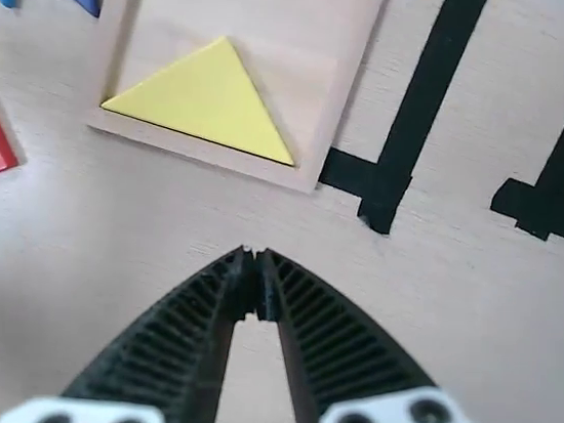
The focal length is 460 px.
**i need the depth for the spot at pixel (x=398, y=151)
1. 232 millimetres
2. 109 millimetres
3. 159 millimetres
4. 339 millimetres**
1

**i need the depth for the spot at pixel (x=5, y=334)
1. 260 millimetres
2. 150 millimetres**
1

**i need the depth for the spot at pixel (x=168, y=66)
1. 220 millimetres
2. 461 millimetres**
1

